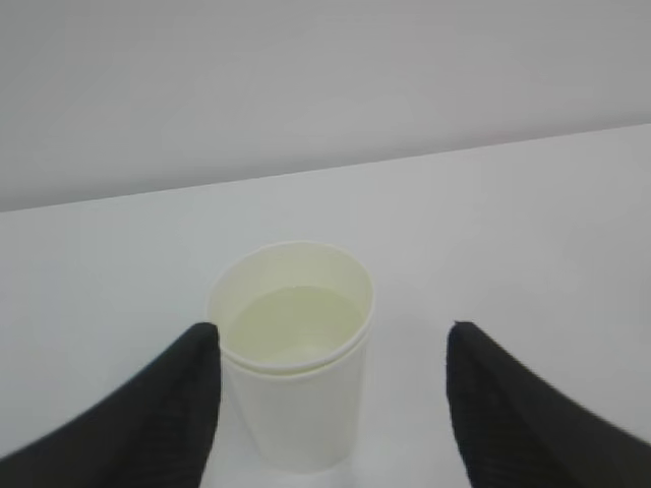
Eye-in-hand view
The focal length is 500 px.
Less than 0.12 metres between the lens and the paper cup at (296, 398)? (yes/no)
no

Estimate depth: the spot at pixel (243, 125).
456 millimetres

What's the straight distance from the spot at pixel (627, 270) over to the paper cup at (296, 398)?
256 millimetres

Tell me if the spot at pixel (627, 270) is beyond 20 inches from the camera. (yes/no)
no

